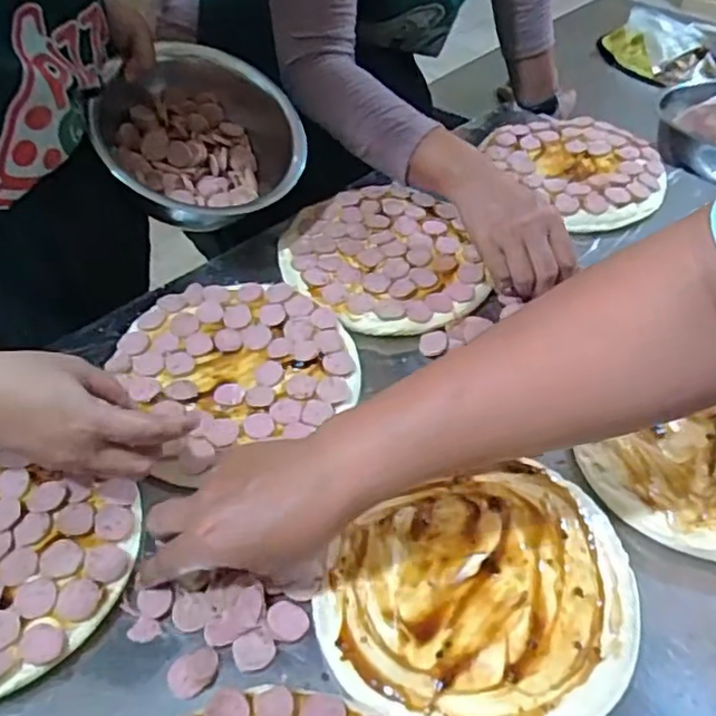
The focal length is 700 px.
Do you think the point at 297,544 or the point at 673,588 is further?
the point at 673,588

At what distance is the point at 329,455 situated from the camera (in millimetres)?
378

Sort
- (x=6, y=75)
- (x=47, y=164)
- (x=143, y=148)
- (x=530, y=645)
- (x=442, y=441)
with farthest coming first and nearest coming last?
(x=143, y=148) → (x=47, y=164) → (x=6, y=75) → (x=530, y=645) → (x=442, y=441)

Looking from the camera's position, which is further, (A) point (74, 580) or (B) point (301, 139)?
(B) point (301, 139)

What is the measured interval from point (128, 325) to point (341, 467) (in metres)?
0.32

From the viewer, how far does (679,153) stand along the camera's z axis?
83.9 cm

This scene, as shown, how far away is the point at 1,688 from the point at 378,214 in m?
0.51

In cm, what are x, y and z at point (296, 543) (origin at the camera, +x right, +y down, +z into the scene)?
(-3.4, 10.2, 38.2)

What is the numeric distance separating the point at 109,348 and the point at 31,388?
0.21 meters

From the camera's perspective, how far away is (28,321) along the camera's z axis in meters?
0.58

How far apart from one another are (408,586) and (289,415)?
0.526ft

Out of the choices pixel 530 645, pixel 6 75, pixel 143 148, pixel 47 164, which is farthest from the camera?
pixel 143 148

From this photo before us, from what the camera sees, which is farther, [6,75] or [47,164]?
[47,164]

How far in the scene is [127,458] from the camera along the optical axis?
429mm

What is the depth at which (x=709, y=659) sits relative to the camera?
0.42 m

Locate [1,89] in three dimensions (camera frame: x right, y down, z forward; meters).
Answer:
(-0.247, -0.186, 0.484)

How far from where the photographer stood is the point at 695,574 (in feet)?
1.50

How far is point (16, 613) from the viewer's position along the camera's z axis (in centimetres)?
41.6

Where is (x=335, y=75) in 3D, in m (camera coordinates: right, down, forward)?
(-0.022, -0.277, 0.684)

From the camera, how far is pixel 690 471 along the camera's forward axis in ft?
1.63

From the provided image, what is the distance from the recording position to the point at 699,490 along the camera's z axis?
1.595ft

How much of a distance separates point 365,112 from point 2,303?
36.3 centimetres

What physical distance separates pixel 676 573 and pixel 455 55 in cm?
96.4
